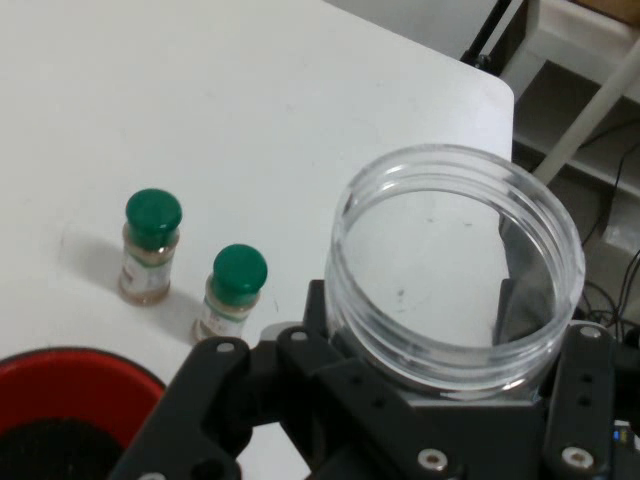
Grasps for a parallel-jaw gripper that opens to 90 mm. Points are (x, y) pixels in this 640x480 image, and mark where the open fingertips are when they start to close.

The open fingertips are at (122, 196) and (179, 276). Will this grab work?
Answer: Yes

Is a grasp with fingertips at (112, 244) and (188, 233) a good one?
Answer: Yes

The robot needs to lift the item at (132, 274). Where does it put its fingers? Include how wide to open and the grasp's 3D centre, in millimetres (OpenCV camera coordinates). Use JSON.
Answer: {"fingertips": [[106, 229], [194, 241]], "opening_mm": 59, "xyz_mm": [-119, -3, 427]}

